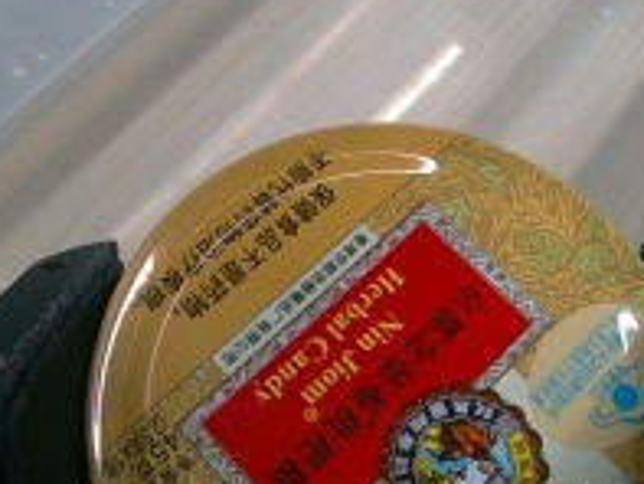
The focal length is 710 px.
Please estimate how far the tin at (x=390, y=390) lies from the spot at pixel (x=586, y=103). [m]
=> About 0.206 metres.
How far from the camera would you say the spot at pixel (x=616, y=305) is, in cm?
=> About 8.0 centimetres.
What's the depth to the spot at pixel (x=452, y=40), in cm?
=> About 26.2 centimetres.
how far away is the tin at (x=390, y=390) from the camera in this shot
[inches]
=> About 3.0 inches.
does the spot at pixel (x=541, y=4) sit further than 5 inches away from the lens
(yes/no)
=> Yes.
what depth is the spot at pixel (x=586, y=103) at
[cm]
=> About 25.2 centimetres.
